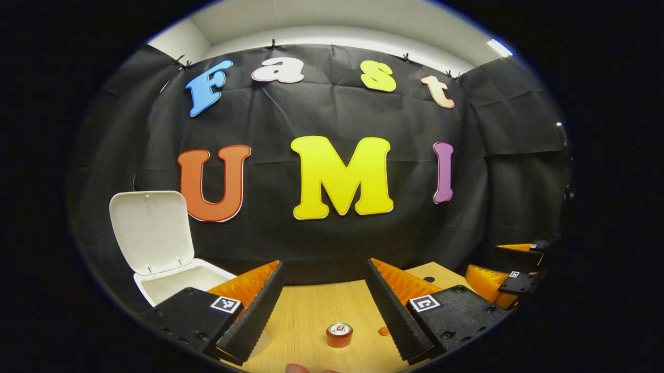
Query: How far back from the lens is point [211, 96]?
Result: Around 50.0cm.
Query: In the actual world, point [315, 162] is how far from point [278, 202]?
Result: Around 18.6cm.
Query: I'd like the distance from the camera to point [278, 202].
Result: Around 51.6cm.
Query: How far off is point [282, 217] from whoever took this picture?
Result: Around 51.4cm.
